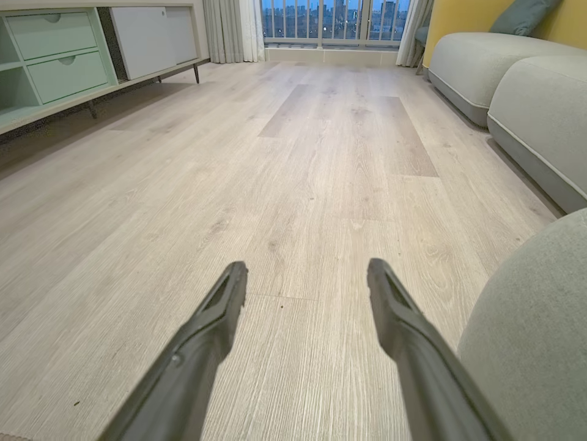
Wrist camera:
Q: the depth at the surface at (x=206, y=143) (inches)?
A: 54.1 in
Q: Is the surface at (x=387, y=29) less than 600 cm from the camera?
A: yes
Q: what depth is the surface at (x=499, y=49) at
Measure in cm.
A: 134.7 cm
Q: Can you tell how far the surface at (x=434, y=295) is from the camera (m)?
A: 0.622 m
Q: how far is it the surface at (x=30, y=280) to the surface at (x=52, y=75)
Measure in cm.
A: 95.8 cm
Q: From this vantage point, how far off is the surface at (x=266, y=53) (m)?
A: 3.416 m
